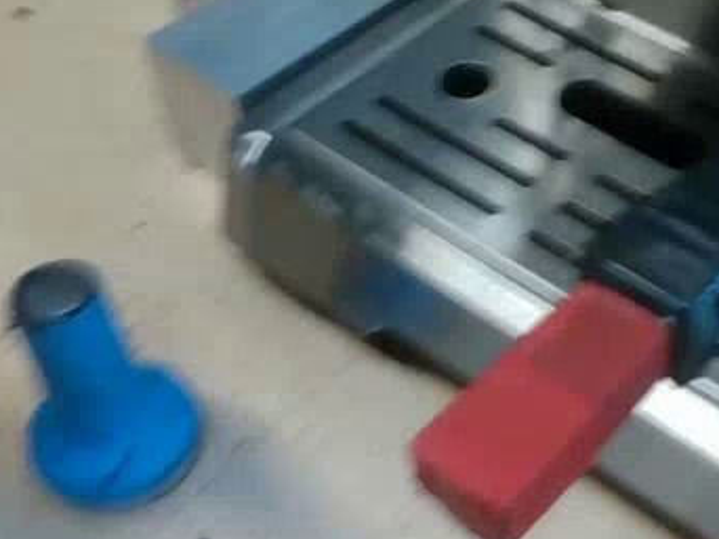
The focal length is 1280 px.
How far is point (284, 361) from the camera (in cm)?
42.0
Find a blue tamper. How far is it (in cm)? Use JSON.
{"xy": [114, 432], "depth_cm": 37.3}
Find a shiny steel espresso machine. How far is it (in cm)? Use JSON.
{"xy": [432, 104], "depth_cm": 41.3}
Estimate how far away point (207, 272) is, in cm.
44.8
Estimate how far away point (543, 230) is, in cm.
37.5
